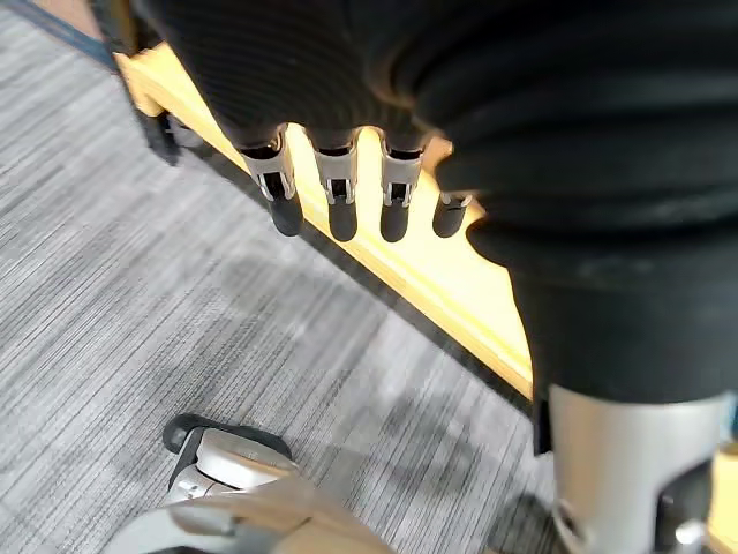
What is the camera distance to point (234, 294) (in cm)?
54.2

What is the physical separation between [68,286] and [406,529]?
0.607m

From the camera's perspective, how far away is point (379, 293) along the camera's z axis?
24.38 inches

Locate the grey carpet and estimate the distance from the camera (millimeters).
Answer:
(173,290), 519 millimeters

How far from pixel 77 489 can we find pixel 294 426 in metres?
0.271

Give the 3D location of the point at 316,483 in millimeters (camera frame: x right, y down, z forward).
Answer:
(-93, 288, 519)

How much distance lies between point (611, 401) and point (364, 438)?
1.797 ft

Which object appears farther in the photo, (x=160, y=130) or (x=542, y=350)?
(x=160, y=130)

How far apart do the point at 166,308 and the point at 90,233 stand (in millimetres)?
154

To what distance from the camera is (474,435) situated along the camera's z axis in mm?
618

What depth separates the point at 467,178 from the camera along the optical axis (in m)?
0.063

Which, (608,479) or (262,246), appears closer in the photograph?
(608,479)

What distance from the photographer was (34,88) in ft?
1.762

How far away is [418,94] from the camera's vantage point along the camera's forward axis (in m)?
0.061

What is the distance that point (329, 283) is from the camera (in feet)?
1.946

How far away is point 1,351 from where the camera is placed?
0.444 m

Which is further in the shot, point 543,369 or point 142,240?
point 142,240

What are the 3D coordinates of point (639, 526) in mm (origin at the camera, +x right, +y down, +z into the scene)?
(45, 42, 61)
